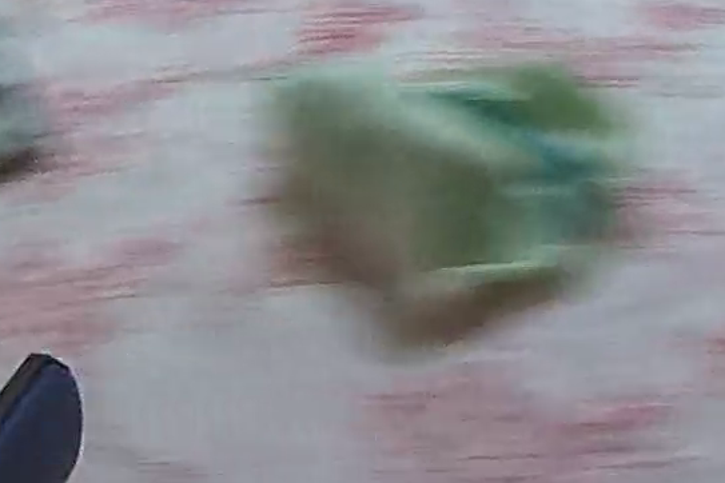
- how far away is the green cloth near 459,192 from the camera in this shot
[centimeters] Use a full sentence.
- The green cloth near 459,192 lies at roughly 18.6 centimeters from the camera.
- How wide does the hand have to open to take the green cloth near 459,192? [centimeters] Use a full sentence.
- A gripper closing on the green cloth near 459,192 needs an opening of about 8.4 centimeters.
